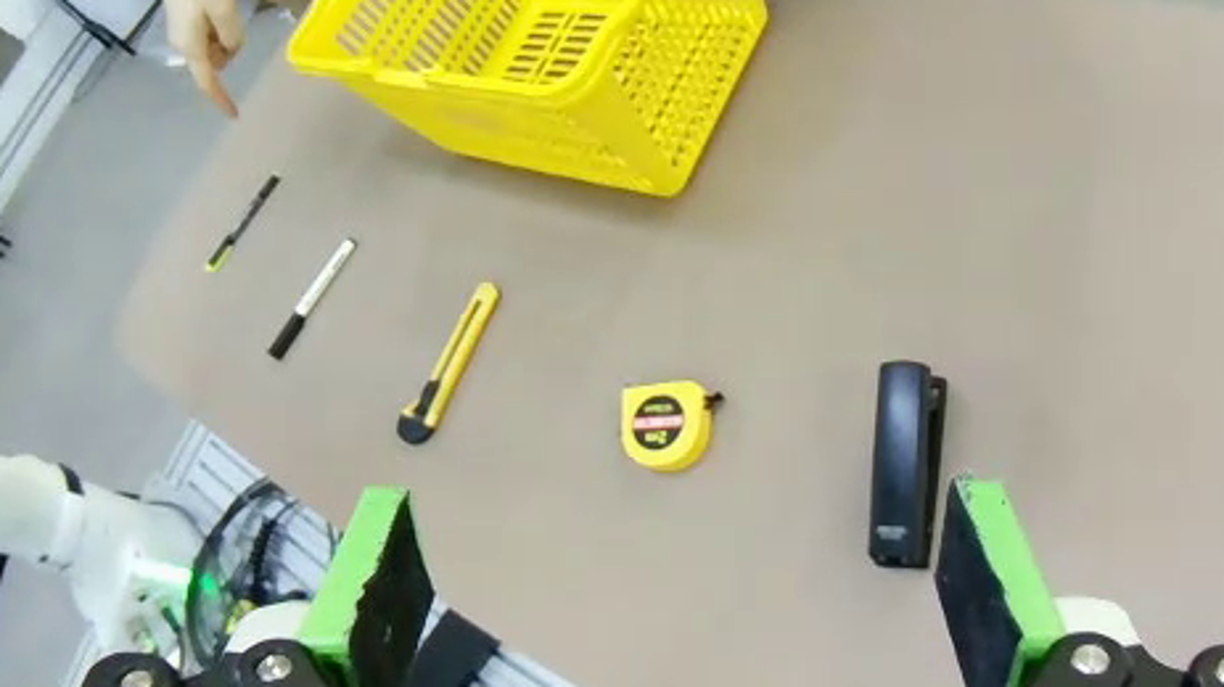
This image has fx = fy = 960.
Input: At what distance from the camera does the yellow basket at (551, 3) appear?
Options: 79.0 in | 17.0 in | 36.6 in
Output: 36.6 in
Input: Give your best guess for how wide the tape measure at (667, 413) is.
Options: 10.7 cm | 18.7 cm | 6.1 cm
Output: 6.1 cm
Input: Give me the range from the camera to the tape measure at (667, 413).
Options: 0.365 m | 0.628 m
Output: 0.628 m
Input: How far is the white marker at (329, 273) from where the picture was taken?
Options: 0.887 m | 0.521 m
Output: 0.887 m
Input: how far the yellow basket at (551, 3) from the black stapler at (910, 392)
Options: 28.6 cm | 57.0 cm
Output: 57.0 cm
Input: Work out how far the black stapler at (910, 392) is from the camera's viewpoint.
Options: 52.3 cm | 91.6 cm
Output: 52.3 cm
